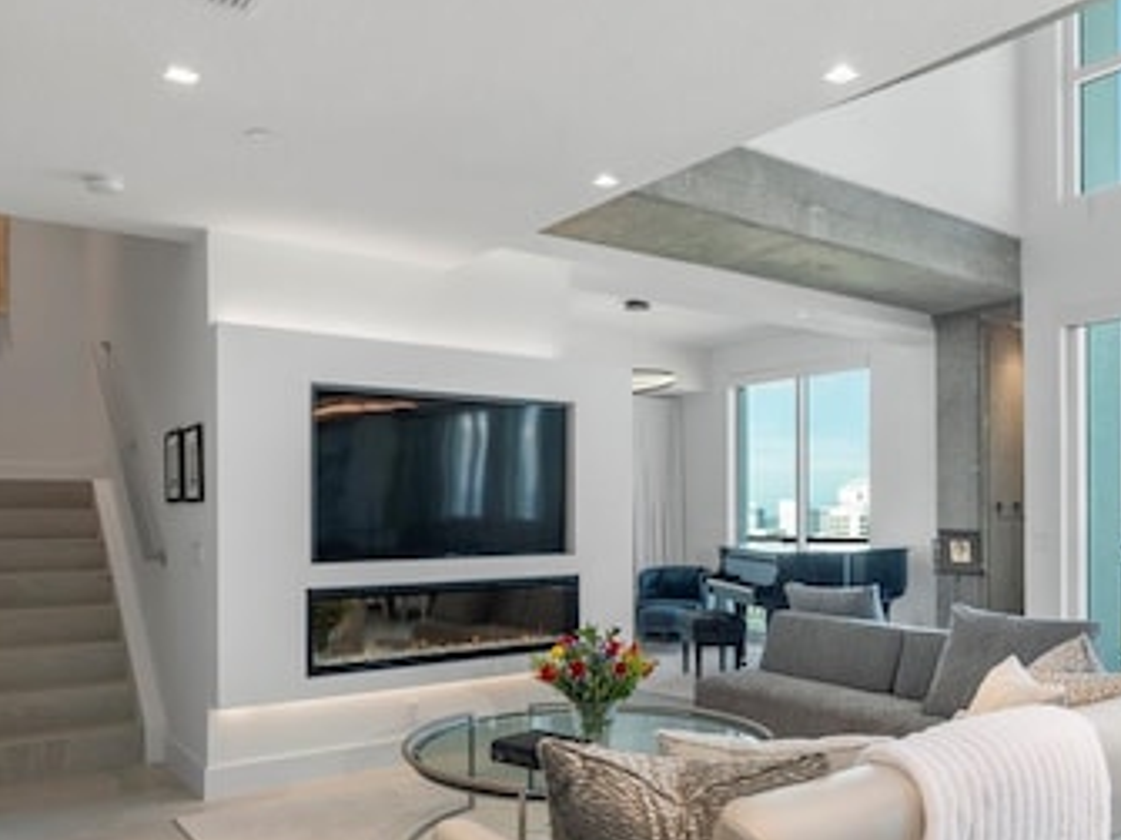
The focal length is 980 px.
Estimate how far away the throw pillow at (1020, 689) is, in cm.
245.1
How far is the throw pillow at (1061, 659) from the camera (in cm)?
299.8
